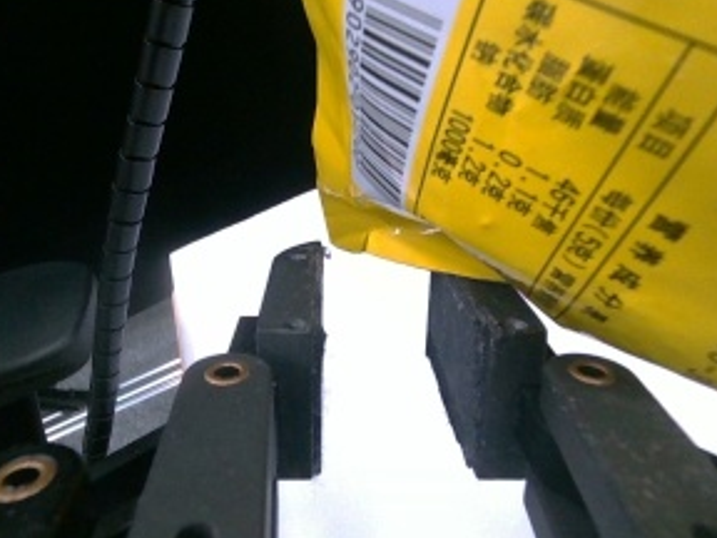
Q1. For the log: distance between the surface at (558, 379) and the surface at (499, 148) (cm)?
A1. The direct distance between the surface at (558, 379) and the surface at (499, 148) works out to 3.1 centimeters.

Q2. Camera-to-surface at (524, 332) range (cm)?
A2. The camera is separated from the surface at (524, 332) by 7.7 centimeters.

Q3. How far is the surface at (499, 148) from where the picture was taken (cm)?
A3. The surface at (499, 148) lies at roughly 6.8 centimeters from the camera.

